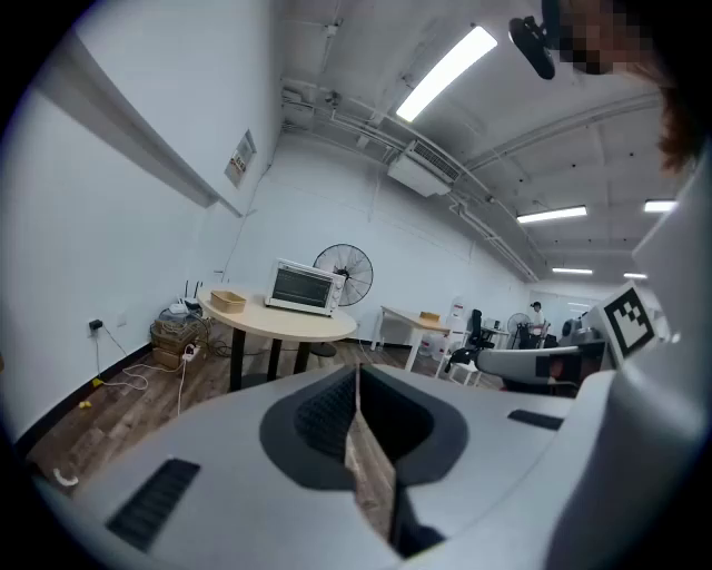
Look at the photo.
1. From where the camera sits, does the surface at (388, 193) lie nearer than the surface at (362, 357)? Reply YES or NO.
NO
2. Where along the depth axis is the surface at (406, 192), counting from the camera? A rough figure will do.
Roughly 2.7m
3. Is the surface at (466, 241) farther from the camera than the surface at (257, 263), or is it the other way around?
The surface at (466, 241)
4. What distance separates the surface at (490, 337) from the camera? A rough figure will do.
Roughly 3.6m
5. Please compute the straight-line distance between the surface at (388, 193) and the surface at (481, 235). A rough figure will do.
Roughly 2.7m
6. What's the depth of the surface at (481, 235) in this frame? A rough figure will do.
Roughly 3.5m
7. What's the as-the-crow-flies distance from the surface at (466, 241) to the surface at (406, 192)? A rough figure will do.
Roughly 1.8m
